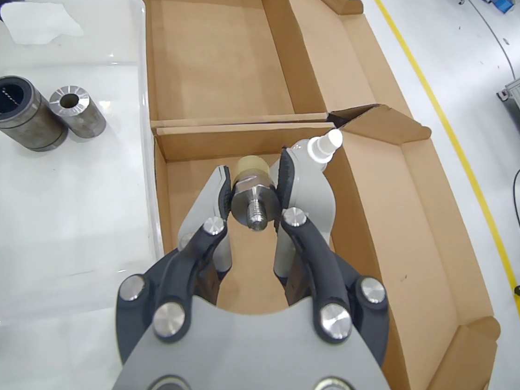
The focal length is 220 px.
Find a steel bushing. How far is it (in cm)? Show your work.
Position in the image: (77, 112)
Edge pixels: (66, 124), (91, 99)
Size in the image = sqrt((91 - 66)**2 + (124 - 99)**2) = 35 px
True size ~ 3.8 cm
Distance from the camera = focal length * true size / size in the image = 220 * 3.8 / 35 = 23.9 cm
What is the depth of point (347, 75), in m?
0.384
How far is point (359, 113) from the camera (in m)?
0.283
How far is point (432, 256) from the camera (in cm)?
33.8
